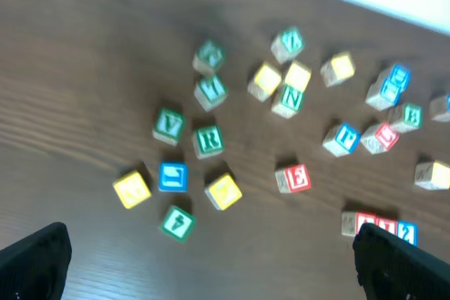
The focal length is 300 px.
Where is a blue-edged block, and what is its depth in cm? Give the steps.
Position in the image: (172, 169)
Edges: (173, 162), (173, 191)
Span in the image = 191 - 162 = 29 px
Real span ≈ 3.3 cm
Distance from the camera = focal length × real span / span in the image = 300 × 3.3 / 29 = 34.1 cm
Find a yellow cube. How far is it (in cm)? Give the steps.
Position in the image: (222, 191)
Edges: (215, 180), (231, 204)
Span in the image = √((231 - 215)² + (204 - 180)²) = 29 px
Real span ≈ 3.3 cm
Distance from the camera = focal length × real span / span in the image = 300 × 3.3 / 29 = 34.1 cm
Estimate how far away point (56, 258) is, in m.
0.088
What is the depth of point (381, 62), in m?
0.471
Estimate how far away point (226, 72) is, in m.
0.411
